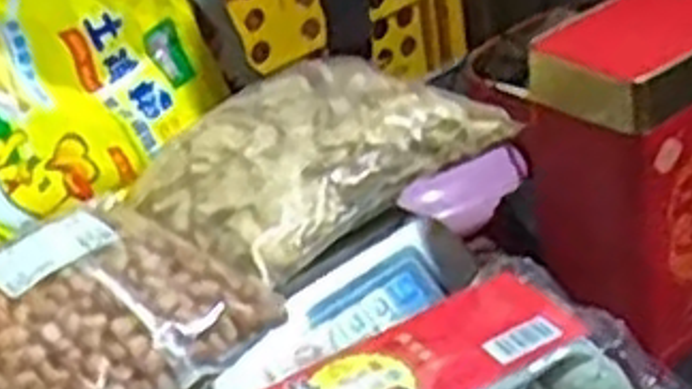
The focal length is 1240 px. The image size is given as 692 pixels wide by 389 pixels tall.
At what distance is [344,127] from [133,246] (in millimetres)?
147

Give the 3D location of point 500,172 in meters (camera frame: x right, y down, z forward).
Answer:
(0.105, -0.015, 0.846)

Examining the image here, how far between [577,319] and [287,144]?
0.21 m

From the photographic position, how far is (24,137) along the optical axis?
2.216 ft

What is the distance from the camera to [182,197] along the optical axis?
0.67 m

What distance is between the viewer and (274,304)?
1.878 ft

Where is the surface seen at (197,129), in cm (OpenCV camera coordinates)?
(-8.5, -3.7, 71.1)

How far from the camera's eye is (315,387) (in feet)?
1.66

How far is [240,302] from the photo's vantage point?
1.858 feet

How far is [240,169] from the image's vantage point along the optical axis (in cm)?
66.3

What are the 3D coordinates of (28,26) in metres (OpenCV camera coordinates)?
(-0.179, -0.095, 0.696)

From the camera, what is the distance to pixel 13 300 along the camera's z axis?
56.2cm

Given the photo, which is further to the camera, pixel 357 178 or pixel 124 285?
pixel 357 178

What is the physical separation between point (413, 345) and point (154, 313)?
11.5 cm

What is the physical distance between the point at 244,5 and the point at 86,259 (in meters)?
0.47

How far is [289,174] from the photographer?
0.64m

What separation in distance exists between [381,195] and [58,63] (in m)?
0.20

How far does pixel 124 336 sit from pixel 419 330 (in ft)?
0.42

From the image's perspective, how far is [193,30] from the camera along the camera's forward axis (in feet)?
2.46
